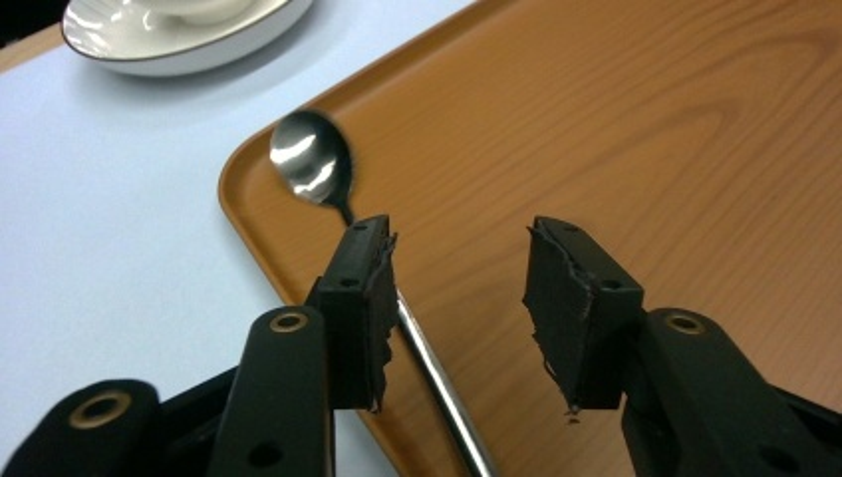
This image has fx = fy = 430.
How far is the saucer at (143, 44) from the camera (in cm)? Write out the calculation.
Real size ≈ 13.5 cm
Edges: (64, 38), (273, 38)
Size in the image = 273 − 64 = 209 px
Depth = focal length × real size / size in the image = 430 × 13.5 / 209 = 27.8 cm
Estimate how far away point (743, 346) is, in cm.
14.6
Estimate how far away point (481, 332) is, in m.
0.16
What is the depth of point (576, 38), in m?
0.24
